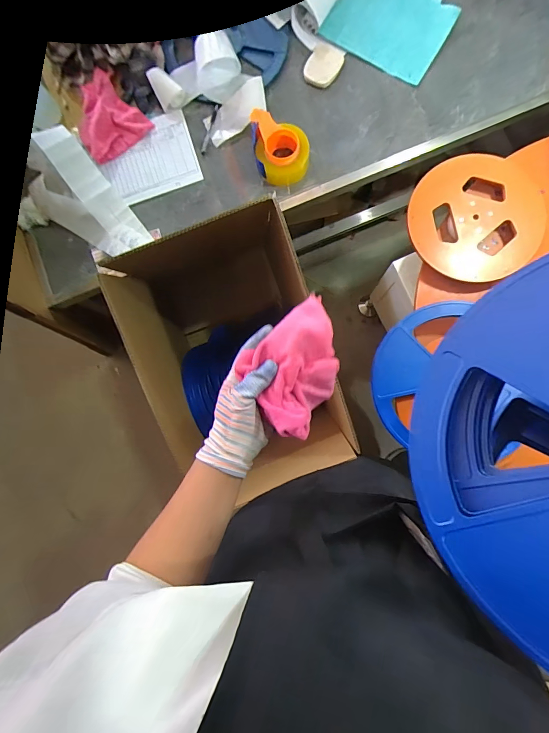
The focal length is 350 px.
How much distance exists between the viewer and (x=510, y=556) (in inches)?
10.93

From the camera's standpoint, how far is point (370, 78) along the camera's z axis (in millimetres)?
900

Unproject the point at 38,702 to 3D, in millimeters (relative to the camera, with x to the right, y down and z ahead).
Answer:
(-122, 173, 182)

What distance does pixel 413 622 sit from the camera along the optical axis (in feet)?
0.800

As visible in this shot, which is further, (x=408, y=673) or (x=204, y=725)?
(x=408, y=673)

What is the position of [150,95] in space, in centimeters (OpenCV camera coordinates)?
(-32.9, -72.1, 93.9)

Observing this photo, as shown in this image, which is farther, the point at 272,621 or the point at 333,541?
the point at 333,541

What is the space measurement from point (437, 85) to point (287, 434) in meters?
0.996

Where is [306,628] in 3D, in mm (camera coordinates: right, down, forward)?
(18, 152, 205)

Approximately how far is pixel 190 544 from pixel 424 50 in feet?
3.880

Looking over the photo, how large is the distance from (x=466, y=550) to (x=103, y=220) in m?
1.047

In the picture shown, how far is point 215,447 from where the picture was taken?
0.399 m

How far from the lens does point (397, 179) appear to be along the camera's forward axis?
4.006ft

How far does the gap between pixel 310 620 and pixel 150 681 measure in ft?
0.300

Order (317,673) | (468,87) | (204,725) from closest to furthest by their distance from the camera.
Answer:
(204,725)
(317,673)
(468,87)

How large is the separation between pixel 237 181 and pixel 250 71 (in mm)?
285

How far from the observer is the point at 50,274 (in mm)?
1036

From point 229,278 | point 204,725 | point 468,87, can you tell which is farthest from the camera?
point 229,278

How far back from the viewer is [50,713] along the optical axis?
17.5 cm

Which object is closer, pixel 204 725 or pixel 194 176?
pixel 204 725

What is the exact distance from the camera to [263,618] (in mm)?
207

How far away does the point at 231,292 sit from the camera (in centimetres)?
134.3

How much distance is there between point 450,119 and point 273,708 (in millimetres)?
1132
